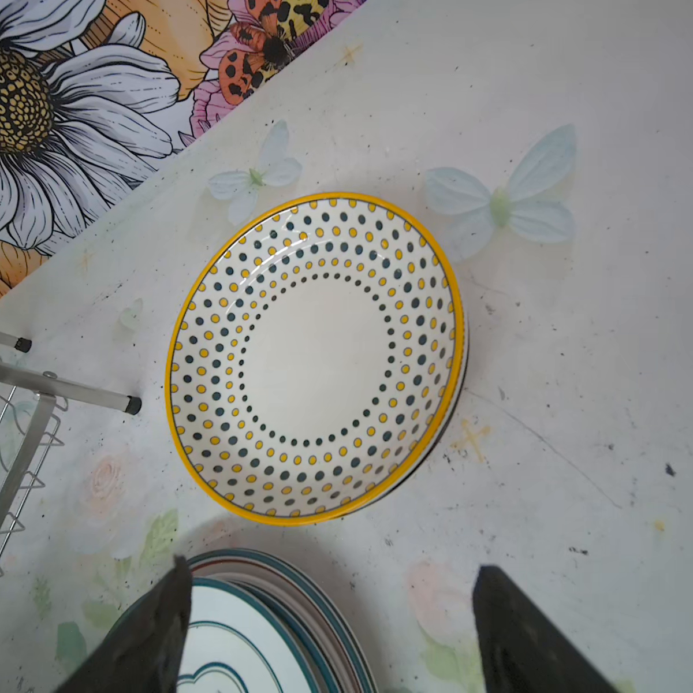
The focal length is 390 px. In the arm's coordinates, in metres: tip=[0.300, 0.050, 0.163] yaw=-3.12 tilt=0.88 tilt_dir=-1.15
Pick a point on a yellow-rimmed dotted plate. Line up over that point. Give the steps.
Yellow-rimmed dotted plate: pixel (317, 354)
Spot straight below the gripper: (448, 537)
Offset right in the image ≈ -0.080 m
Offset up in the image ≈ 0.114 m
Image right, in the arm's axes = (cos(yaw), sin(yaw)) = (cos(-3.12), sin(-3.12)) = (-1.000, -0.022)
Image up, in the arm's axes = (-sin(yaw), cos(yaw)) = (0.022, -1.000)
Move = offset right × image right + offset up × image up = -0.080 × (-1.000, -0.022) + 0.114 × (0.022, -1.000) = (0.083, -0.112) m
Goal = tip + move = (0.300, 0.050) + (0.083, -0.112) = (0.383, -0.062) m
Distance to move = √(0.083² + (-0.112)²) = 0.139 m
Lined up already (within 0.02 m)? 0.139 ≥ 0.02, so no
